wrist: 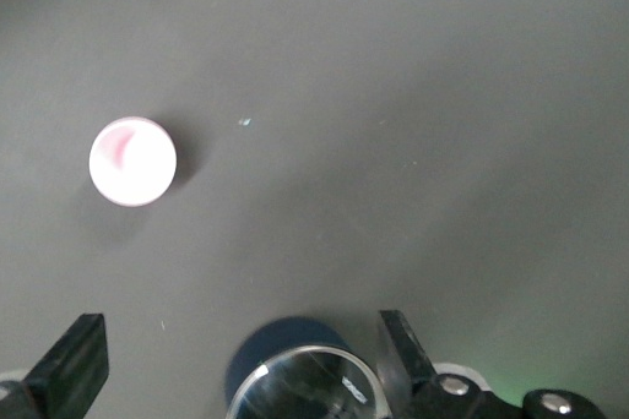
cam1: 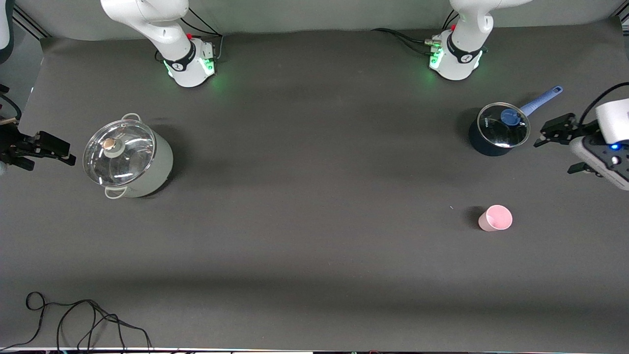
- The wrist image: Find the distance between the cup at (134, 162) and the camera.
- Around 504 mm.
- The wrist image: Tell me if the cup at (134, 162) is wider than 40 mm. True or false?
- True.
